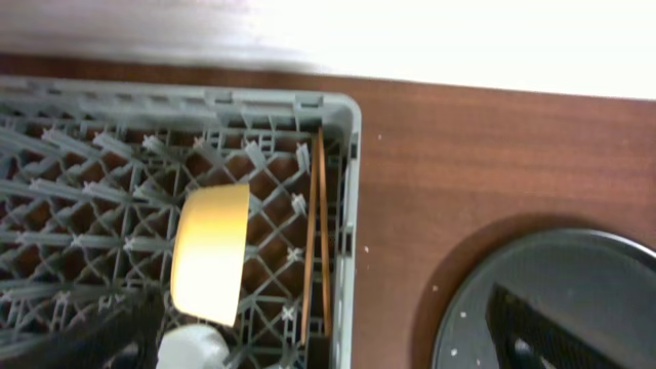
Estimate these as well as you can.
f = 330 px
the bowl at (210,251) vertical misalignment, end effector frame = down by 77 mm
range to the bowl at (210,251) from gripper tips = 168 mm
